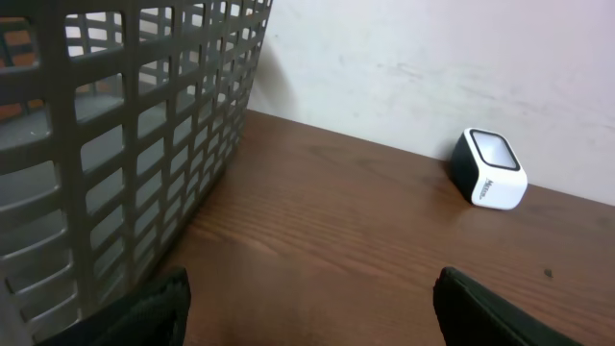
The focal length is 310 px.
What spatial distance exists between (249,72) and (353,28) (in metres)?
0.273

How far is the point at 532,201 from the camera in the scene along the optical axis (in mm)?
559

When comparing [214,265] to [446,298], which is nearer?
[446,298]

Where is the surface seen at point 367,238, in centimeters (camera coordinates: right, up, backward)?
(6.9, -7.8, -37.2)

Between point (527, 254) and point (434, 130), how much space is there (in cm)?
26.9

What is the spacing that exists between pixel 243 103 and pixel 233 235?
5.96 inches

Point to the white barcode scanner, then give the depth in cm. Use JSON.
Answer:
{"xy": [490, 167], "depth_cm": 48.0}

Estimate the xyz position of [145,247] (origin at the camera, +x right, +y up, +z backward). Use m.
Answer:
(-0.116, -0.052, -0.219)

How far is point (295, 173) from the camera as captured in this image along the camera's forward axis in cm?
45.9

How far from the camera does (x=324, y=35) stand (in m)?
0.542

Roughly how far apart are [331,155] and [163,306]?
0.460m

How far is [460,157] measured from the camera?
0.539 metres

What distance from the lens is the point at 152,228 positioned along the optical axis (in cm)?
21.6

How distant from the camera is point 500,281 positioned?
36.2 centimetres

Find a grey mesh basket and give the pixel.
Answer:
(116, 144)

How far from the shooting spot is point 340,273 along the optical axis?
0.318m

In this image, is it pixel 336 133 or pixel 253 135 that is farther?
pixel 336 133

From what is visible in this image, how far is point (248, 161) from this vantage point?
0.455m

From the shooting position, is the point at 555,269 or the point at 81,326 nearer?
the point at 81,326
